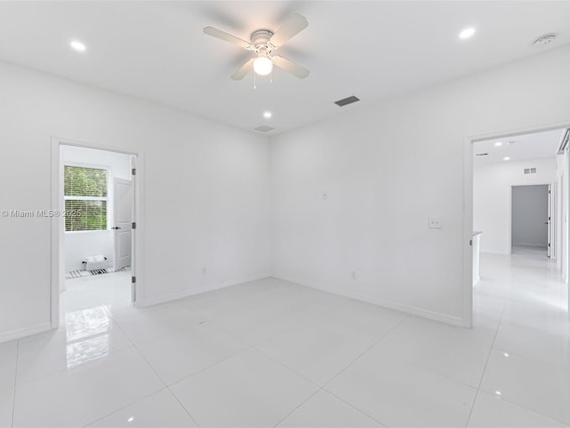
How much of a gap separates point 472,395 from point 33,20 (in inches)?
177

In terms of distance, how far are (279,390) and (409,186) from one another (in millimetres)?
2880

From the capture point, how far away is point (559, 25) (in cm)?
235

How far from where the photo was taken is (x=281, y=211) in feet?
17.2

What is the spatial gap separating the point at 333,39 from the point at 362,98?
1.42 meters

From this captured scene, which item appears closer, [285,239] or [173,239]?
[173,239]

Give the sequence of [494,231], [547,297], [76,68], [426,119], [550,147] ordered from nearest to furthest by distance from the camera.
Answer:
[76,68]
[426,119]
[547,297]
[550,147]
[494,231]

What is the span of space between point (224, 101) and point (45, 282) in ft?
10.2

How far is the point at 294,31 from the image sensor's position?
6.61 feet

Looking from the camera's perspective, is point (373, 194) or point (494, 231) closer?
point (373, 194)

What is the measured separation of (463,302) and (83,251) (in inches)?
270

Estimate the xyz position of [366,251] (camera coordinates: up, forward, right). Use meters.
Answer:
(-0.56, 4.00, 1.20)

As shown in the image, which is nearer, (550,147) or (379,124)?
(379,124)

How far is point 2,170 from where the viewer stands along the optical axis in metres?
2.65

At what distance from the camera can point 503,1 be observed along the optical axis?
6.78 ft

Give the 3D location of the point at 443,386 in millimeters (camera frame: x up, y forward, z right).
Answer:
(-1314, 2083, 1200)

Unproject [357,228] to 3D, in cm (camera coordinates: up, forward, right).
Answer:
(-22, 410, 110)

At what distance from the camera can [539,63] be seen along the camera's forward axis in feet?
9.03

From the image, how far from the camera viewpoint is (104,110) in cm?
331

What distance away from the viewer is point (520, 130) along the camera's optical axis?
286cm

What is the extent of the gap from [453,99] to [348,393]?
10.9 ft

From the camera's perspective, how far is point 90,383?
6.61 feet

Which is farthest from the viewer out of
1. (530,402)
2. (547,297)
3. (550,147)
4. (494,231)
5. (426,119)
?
(494,231)
